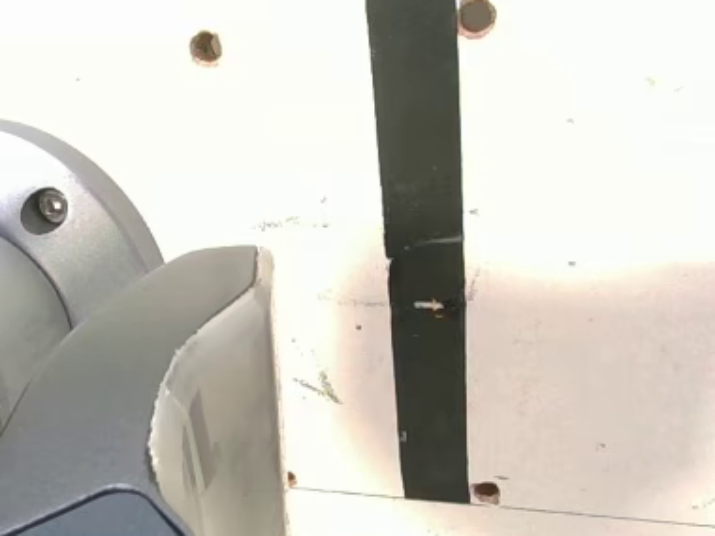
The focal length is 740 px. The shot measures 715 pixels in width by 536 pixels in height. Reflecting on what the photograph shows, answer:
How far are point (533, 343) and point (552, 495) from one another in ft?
0.171

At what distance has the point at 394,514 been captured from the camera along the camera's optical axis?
0.235 m

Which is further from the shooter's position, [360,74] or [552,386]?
[552,386]

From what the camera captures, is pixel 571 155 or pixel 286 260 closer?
pixel 571 155

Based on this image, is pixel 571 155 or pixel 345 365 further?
pixel 345 365

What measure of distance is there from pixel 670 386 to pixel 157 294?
0.494ft

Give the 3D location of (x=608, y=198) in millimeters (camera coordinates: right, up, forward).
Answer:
(58, 16, 183)

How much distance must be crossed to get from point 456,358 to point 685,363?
0.188 ft

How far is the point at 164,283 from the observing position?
0.102 metres

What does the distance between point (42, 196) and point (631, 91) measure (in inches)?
5.79

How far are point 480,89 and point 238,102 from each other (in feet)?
0.194

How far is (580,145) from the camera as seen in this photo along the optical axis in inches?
7.03

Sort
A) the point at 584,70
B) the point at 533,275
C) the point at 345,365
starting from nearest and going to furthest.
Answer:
the point at 584,70 < the point at 533,275 < the point at 345,365

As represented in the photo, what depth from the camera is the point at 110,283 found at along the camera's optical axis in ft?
0.649

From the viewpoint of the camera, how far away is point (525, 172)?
0.183 m

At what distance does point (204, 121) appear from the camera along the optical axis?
0.191 meters

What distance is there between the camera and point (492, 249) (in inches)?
7.58

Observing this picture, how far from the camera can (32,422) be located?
79mm

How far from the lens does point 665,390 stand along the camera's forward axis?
201mm

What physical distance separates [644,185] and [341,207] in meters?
0.072

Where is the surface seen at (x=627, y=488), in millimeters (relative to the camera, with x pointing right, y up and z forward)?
(76, -63, 215)

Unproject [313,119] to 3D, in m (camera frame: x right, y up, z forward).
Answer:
(-0.011, 0.037, 0.186)

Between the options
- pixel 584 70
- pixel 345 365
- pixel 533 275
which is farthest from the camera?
pixel 345 365
